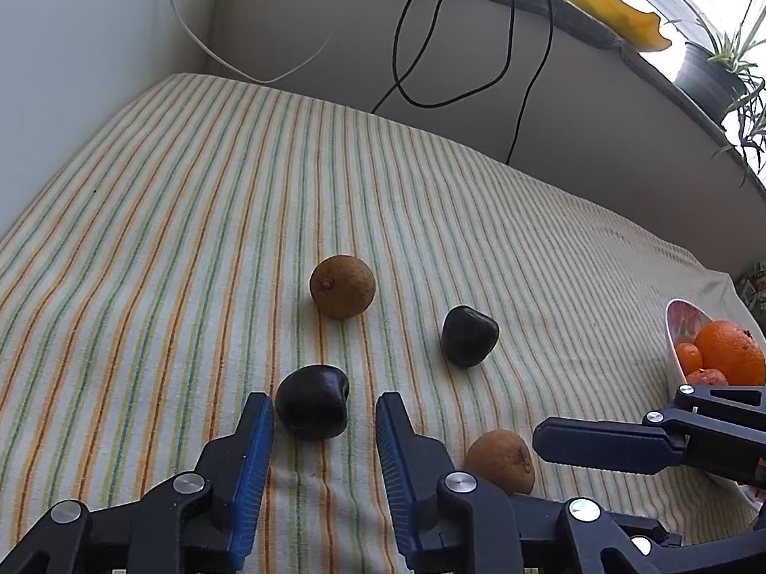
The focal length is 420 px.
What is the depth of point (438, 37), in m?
0.370
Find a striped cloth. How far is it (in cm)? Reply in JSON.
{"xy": [113, 338], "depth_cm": 13.4}
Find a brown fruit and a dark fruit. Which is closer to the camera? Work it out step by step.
Brown fruit: pixel (342, 283), depth ≈ 15.9 cm
Dark fruit: pixel (312, 396), depth ≈ 12.3 cm
Depths: 12.3 < 15.9
Answer: dark fruit
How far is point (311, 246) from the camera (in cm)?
19.5
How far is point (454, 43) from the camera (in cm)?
37.3
